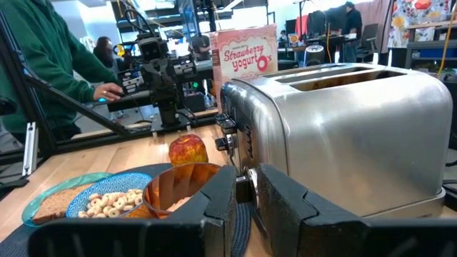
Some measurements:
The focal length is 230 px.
Query: how far left or right do the fingers have to go to be in line with the copper cup at pixel (181, 180)
I need it in centimetres. Just the number. Use signs: + is right.
Result: -6.6
Query: What's the approach-axis offset to the apple from the fingertips? I need it in centimetres. Just the number.
Result: 29.2
Query: If we only count the gripper's forward direction, how far is the copper cup at pixel (181, 180) from the fingertips? I need it in centimetres. Just the number.
Result: 15.0
Query: What lateral correction lines the TCP up with the apple? I need it in centimetres. Just the number. Positive means right.
Result: -8.2
